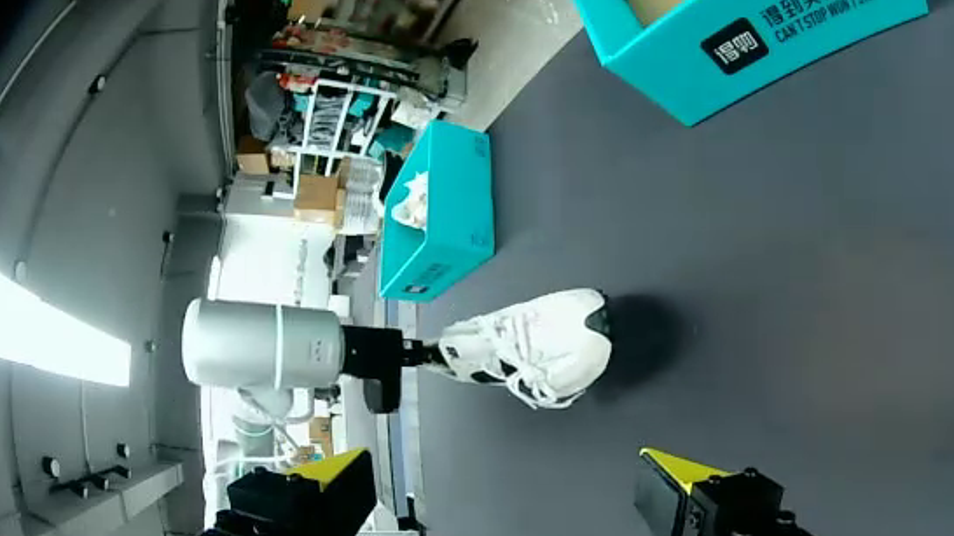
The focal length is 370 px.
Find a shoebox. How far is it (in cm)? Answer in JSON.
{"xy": [430, 259], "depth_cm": 69.2}
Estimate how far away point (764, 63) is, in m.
0.214
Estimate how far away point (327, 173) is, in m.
3.983
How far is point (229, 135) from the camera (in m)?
3.292
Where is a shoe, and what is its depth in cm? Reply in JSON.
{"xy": [542, 346], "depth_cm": 33.9}
